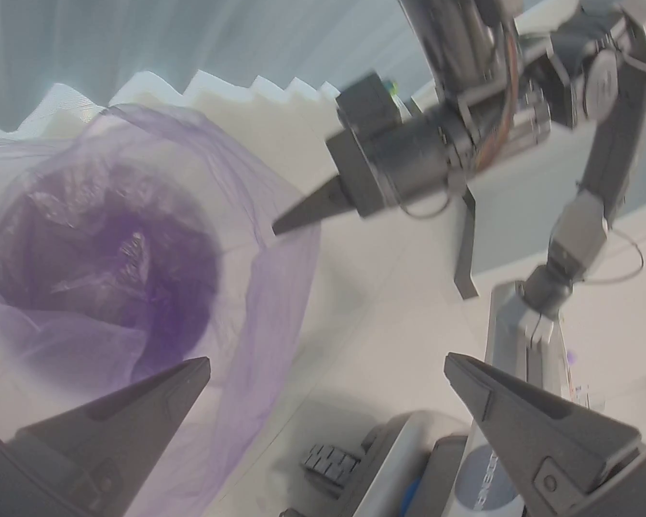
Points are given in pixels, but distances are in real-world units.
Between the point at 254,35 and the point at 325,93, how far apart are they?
51.3 cm

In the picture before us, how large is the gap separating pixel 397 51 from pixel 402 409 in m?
1.403

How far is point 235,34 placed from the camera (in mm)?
409

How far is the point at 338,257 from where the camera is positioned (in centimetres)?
72.3

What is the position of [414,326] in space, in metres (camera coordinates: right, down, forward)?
(0.327, 0.247, 0.861)

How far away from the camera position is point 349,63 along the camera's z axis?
0.801 metres

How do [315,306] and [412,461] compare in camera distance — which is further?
[315,306]

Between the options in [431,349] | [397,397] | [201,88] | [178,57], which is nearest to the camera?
[178,57]

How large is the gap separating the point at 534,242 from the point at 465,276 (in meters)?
0.386

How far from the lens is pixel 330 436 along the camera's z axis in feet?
1.704

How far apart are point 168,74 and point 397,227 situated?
94.2 centimetres

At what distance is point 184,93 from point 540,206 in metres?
1.773

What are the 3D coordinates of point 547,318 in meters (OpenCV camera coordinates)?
(0.366, 0.105, 0.320)

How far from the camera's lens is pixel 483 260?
1.189m

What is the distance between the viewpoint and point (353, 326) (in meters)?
0.680

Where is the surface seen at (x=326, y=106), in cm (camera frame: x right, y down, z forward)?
(1.6, -63.8, 94.0)

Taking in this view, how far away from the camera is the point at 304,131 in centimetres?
80.5

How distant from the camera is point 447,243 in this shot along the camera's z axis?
130.5cm

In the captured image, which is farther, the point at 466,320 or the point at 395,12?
the point at 466,320

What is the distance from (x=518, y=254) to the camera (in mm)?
1012

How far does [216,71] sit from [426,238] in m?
1.070

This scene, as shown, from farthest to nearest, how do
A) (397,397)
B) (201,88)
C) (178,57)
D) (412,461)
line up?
(397,397)
(201,88)
(178,57)
(412,461)
